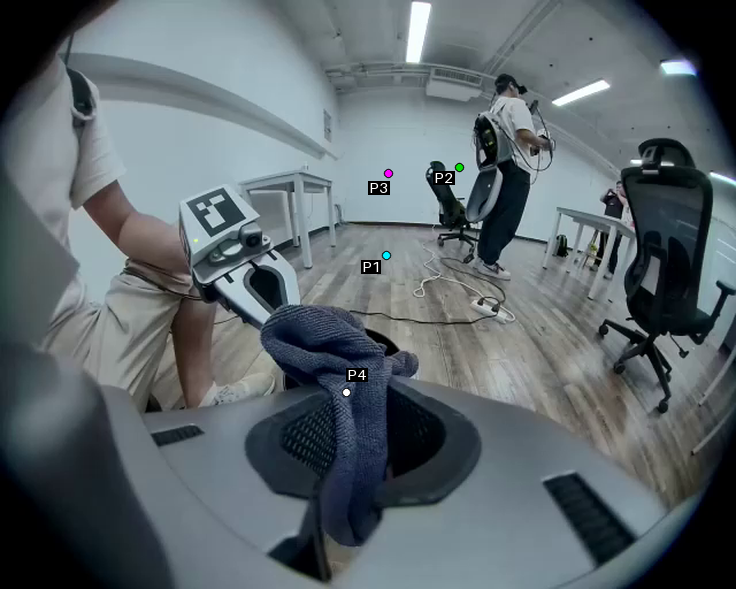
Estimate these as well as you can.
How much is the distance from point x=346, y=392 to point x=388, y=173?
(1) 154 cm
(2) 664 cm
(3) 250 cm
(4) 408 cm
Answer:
(4)
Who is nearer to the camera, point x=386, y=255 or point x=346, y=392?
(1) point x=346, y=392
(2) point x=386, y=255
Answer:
(1)
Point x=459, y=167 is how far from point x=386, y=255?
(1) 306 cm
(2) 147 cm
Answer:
(1)
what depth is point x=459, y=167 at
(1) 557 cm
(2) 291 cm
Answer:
(2)
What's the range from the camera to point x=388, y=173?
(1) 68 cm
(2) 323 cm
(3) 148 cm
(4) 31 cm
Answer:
(2)
